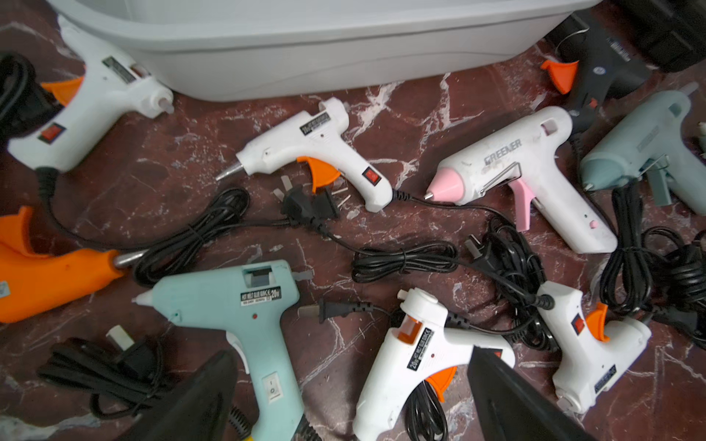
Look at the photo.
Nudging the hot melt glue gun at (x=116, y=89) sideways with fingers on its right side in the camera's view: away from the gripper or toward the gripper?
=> Away from the gripper.
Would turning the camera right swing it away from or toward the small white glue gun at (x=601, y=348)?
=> Toward.
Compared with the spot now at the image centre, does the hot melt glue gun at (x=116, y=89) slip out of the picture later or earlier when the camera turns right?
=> Earlier.
